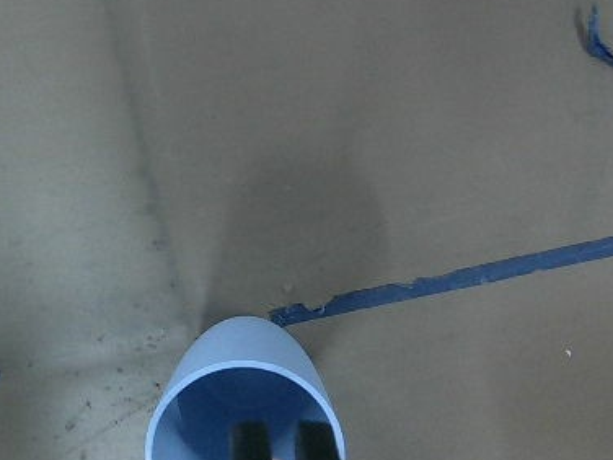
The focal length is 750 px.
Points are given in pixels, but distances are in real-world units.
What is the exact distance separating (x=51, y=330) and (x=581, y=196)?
0.926ft

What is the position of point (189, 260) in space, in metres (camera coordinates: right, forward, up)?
(-0.061, 0.390, -0.016)

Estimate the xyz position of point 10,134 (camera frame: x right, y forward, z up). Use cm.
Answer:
(-15.1, 37.1, 4.9)

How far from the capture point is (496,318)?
15.96 inches

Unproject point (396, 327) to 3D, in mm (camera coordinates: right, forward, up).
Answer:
(47, 403, -50)

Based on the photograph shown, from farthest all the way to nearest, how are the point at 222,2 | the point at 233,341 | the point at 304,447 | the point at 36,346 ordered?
the point at 36,346, the point at 222,2, the point at 233,341, the point at 304,447

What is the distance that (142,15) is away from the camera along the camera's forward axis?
364 mm

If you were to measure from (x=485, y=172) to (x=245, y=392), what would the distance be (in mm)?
168

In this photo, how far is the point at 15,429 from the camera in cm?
40.2

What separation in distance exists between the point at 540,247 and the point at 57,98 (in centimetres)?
25.7

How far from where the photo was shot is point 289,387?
1.311 ft

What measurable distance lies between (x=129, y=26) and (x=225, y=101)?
0.06 metres

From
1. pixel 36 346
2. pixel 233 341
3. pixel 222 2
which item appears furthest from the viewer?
pixel 36 346

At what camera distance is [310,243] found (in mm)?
392

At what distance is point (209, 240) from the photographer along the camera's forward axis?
388 mm

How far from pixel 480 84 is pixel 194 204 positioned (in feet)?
0.51

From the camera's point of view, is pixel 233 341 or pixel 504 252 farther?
pixel 504 252

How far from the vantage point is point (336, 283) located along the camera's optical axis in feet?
1.30

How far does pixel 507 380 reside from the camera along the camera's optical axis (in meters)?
0.41

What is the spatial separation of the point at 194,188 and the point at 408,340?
0.449ft

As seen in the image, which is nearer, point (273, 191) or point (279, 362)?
point (279, 362)

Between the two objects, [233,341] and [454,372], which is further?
[454,372]

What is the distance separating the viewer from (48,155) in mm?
375
